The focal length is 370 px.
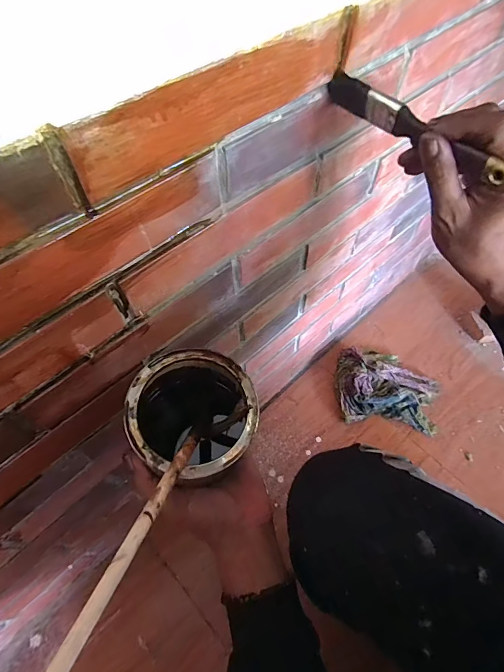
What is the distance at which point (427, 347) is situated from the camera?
0.866 meters

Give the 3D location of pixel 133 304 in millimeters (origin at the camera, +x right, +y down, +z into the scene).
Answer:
(-103, -27, 327)

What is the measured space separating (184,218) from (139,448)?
185 mm

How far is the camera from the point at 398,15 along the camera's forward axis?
32.8 cm

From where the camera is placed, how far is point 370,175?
19.12 inches

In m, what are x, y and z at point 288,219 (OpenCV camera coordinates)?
(0.041, -0.131, 0.415)

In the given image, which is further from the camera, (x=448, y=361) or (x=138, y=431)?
(x=448, y=361)

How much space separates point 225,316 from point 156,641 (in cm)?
58.7

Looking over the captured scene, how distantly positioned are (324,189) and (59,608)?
78.6 centimetres

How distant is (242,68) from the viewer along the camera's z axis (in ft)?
0.835

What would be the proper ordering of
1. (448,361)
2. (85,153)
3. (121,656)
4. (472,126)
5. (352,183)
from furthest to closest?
(448,361) > (121,656) > (352,183) > (472,126) > (85,153)

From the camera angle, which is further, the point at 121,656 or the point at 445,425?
the point at 445,425

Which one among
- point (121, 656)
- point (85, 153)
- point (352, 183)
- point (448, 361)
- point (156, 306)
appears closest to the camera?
point (85, 153)

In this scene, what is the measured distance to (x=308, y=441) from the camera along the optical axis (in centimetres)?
76.2

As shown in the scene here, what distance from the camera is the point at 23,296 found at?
25.2 centimetres

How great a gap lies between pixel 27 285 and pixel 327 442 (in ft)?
2.118

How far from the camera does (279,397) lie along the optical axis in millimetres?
831

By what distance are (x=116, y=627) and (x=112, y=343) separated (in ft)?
1.886

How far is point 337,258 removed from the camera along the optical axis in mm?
592

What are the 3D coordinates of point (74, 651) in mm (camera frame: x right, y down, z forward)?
(-60, 107, 126)

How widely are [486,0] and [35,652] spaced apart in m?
1.107

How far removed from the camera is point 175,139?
0.836 feet

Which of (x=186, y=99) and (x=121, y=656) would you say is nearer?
(x=186, y=99)
